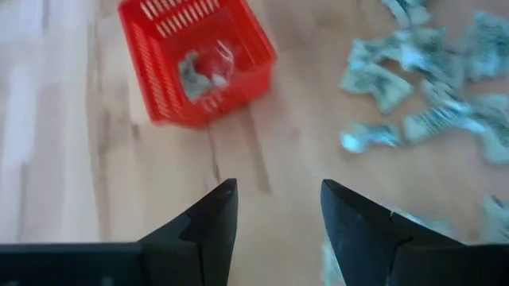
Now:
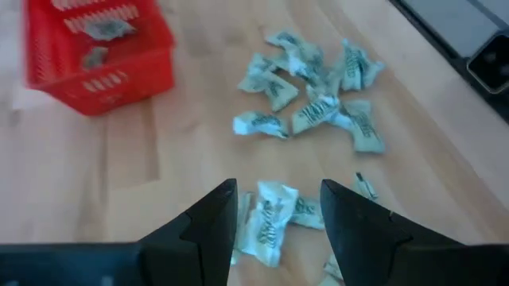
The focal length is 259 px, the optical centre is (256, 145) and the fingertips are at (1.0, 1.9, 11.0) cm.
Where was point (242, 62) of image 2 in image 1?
[342, 53]
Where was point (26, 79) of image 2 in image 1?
[148, 112]
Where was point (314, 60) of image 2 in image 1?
[432, 45]
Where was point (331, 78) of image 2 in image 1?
[455, 66]
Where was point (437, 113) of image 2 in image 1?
out of view
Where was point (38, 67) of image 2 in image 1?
[153, 95]
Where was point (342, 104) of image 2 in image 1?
[473, 105]
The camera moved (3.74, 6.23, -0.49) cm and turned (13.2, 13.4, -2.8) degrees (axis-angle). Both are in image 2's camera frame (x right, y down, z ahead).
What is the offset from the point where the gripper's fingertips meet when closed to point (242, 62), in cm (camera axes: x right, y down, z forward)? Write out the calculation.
Match in image 1: (342, 53)
Lens distortion: small
Without the rotation = (342, 53) rotated by (-13.2, -13.4, 2.8) degrees = (278, 121)
Parallax in y = 121 − 62 = 59 px
Pixels from centre = 121 − 145 = -24 px
Depth = (focal length × move down − pixels from centre × move ahead) / parallax = (259 × 6.23 − (-24) × (-0.49)) / 59 = (1613.57 − 11.76) / 59 = 1601.81 / 59 = 27.1 cm
Right of the camera = (x − centre x) × depth / focal length = (242 − 256) × 27.1 / 259 = -1.5 cm
Down from the camera = (y − centre y) × depth / focal length = (62 − 145) × 27.1 / 259 = -8.7 cm
From the fingertips = (right, down, depth) − fingertips = (-1.5, -8.7, 27.1) − (1.0, 1.9, 11.0) = (-2.5, -10.6, 16.1) cm
Would the fingertips close on that exact spot? no
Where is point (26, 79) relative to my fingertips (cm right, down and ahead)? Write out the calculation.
Match in image 1: (148, 112)
Lens distortion: small
Without the rotation = (148, 112) rotated by (-13.2, -13.4, 2.8) degrees = (69, 164)
Parallax in y = 164 − 79 = 85 px
Pixels from centre = 164 − 145 = 19 px
Depth = (focal length × move down − pixels from centre × move ahead) / parallax = (259 × 6.23 − 19 × (-0.49)) / 85 = (1613.57 − (-9.31)) / 85 = 1622.88 / 85 = 19.1 cm
Right of the camera ≈ -17.3 cm
Down from the camera ≈ -5.0 cm
From the fingertips = (right, down, depth) − fingertips = (-17.3, -5.0, 19.1) − (1.0, 1.9, 11.0) = (-18.3, -6.9, 8.1) cm
Would the fingertips close on that exact spot? no
